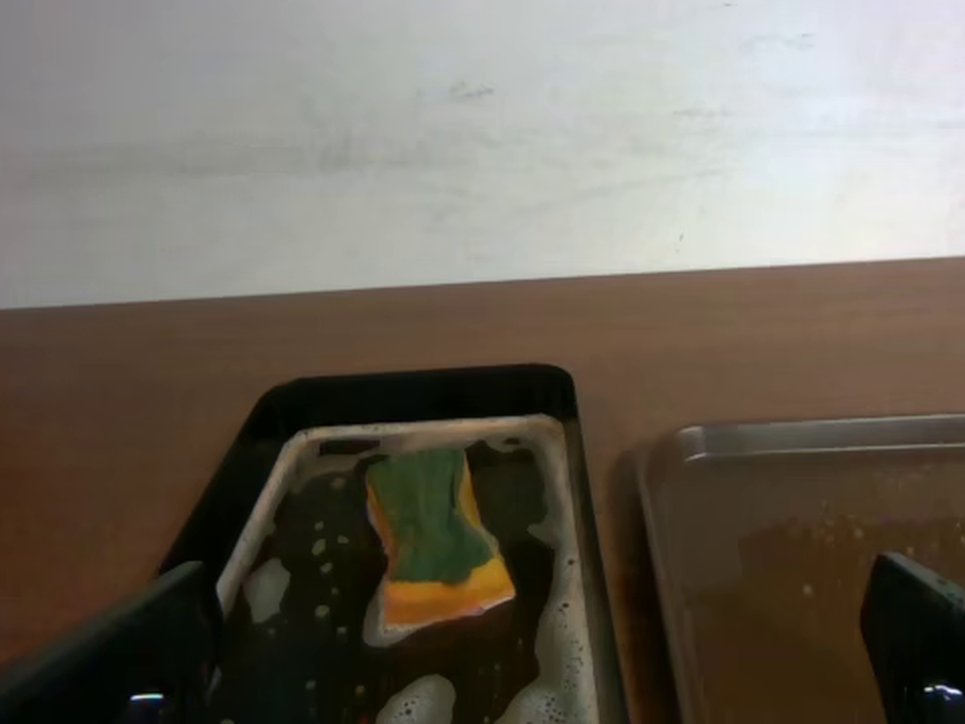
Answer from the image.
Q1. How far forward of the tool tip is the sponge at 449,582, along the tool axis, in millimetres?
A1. Approximately 155 millimetres.

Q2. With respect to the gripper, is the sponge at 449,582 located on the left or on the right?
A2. Easy: left.

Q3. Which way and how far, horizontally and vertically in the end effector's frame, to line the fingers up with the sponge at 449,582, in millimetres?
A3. Go 45 millimetres to the left and 151 millimetres down.

